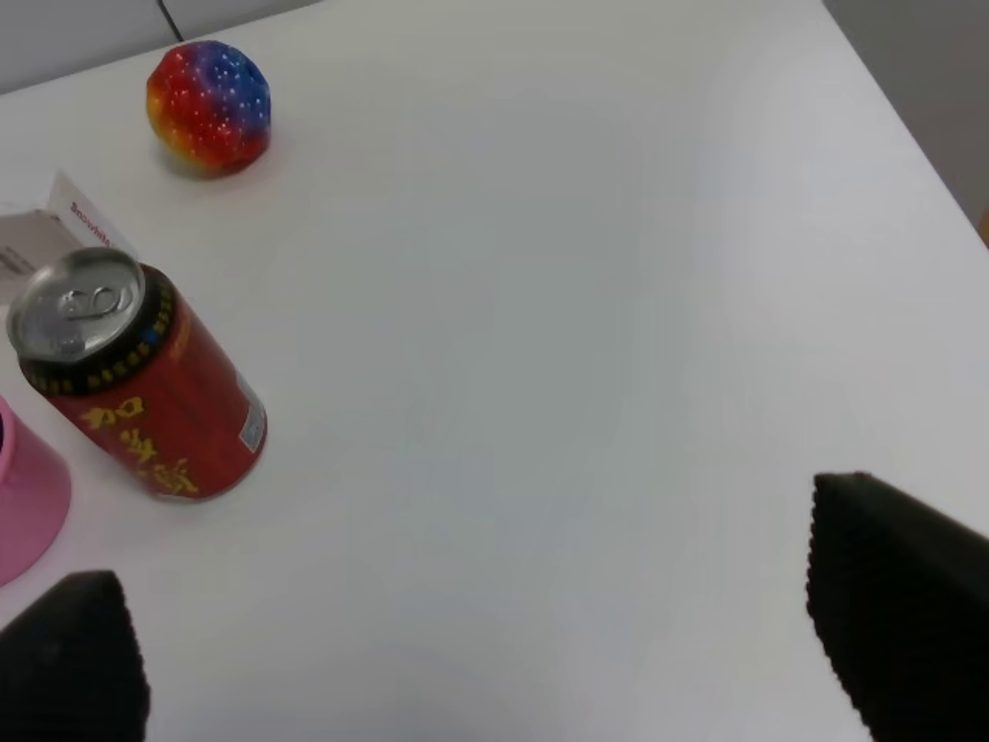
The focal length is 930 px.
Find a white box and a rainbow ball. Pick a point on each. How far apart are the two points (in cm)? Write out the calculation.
White box: pixel (50, 220), depth ~ 43.0 cm
Rainbow ball: pixel (207, 91), depth ~ 49.7 cm
Offset across the image ~ 9.5 cm
Depth offset = 49.7 - 43.0 = 6.7 cm
Total distance = sqrt(offset across the image**2 + depth offset**2) = sqrt(9.5**2 + 6.7**2) = 11.6 cm
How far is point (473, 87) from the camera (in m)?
0.56
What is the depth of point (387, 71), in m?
0.58
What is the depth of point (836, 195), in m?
0.45
